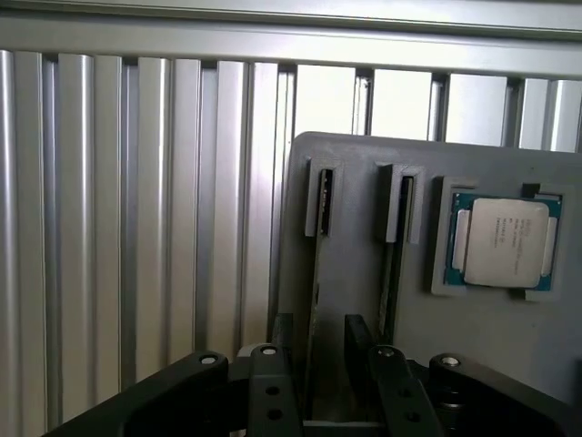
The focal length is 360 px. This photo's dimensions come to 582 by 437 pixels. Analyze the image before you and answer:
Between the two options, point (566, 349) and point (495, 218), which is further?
point (566, 349)

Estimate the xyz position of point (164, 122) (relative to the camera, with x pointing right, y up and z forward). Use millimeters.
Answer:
(-66, 52, 186)

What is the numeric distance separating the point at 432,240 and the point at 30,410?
234 millimetres

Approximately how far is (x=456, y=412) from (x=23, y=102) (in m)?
0.232

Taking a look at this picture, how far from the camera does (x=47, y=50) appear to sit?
18.1cm

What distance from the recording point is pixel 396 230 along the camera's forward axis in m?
0.160

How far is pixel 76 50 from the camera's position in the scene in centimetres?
18.1

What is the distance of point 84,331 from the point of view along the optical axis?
192mm

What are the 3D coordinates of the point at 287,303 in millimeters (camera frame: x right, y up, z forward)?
(-1, -42, 187)

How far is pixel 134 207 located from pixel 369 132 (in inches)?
5.14

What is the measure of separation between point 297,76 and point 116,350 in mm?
175

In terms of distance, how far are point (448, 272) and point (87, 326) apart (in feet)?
0.624

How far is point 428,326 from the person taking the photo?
0.186m

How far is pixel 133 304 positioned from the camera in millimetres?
194

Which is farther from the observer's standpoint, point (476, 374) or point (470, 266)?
point (470, 266)

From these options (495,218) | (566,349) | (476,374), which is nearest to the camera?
(476,374)

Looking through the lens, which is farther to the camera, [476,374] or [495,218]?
[495,218]

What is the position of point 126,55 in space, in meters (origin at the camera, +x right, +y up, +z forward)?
(-0.084, 0.086, 0.183)

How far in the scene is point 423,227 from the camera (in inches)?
7.14

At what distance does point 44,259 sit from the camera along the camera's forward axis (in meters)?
0.189

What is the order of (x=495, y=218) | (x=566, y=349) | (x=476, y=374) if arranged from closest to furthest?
1. (x=476, y=374)
2. (x=495, y=218)
3. (x=566, y=349)

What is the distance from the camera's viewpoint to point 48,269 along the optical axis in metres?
0.191

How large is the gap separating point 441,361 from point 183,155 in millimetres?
151
